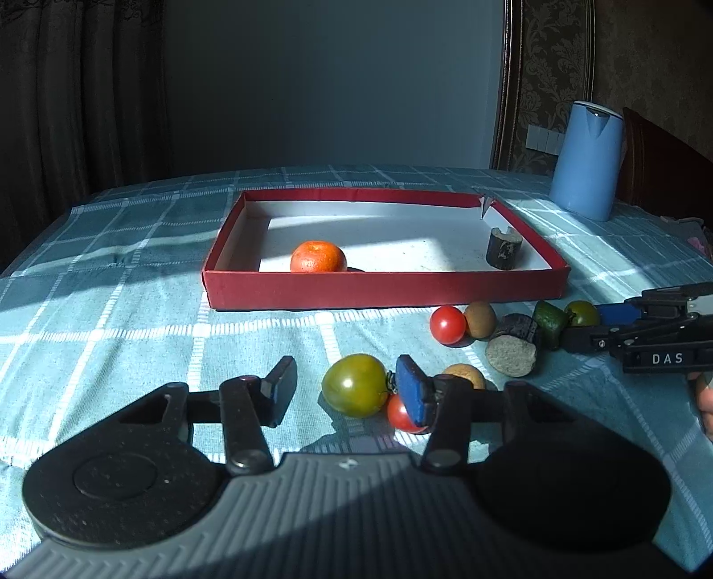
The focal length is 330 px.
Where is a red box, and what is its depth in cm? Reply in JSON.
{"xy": [383, 290], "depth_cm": 24.1}
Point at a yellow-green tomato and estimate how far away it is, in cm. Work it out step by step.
Pixel: (357, 385)
Edge pixels: (321, 385), (387, 385)
Span in the image = 387 − 321 = 66 px
True span ≈ 3.4 cm
Distance = focal length × true span / span in the image = 330 × 3.4 / 66 = 17.0 cm
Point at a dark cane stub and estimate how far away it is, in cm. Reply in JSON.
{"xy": [504, 250], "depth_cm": 30.2}
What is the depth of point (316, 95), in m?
1.026
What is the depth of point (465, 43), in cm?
89.1
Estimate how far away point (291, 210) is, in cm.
38.6
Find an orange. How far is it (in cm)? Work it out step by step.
Pixel: (319, 258)
Edge pixels: (291, 256), (345, 256)
Span in the image = 345 − 291 = 54 px
True span ≈ 4.2 cm
Distance = focal length × true span / span in the image = 330 × 4.2 / 54 = 25.7 cm
